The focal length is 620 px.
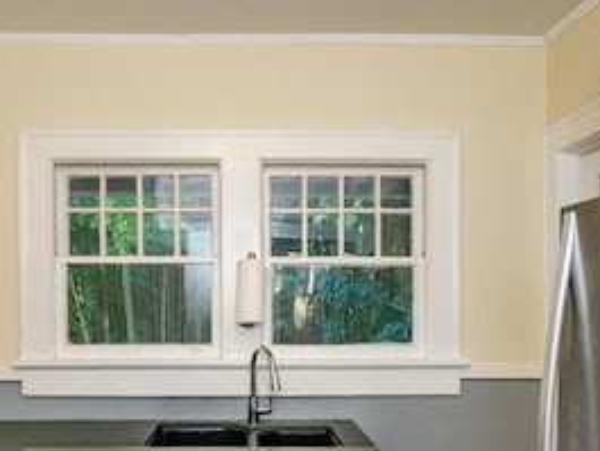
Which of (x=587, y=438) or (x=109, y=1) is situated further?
(x=109, y=1)

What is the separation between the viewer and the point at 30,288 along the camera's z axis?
8.79ft

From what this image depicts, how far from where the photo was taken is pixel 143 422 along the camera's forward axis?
2.60 m

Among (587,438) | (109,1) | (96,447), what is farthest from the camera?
(109,1)

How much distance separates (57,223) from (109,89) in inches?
25.6

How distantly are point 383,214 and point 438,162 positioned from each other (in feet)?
1.10

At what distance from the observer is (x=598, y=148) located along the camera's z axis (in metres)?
2.76

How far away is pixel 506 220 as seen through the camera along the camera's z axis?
293 centimetres

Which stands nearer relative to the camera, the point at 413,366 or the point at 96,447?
the point at 96,447

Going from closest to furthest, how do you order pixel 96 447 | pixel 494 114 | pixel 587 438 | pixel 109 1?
pixel 587 438 < pixel 96 447 < pixel 109 1 < pixel 494 114

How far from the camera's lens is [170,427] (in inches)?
103

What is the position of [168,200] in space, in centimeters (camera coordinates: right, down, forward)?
(-62, -11, 285)

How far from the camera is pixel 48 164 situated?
2751 mm

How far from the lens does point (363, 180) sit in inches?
117

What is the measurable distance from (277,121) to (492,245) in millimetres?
1139

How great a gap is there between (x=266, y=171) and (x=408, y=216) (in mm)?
707

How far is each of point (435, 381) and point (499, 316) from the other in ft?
1.40

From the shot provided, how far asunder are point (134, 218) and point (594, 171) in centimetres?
204

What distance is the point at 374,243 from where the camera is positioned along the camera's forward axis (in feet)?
9.65

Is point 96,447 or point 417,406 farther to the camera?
point 417,406

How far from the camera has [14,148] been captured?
275 cm

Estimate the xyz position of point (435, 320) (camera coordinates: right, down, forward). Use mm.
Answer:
(612, 445, 2838)

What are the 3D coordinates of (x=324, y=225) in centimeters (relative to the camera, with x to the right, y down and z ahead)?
(11, 1, 292)
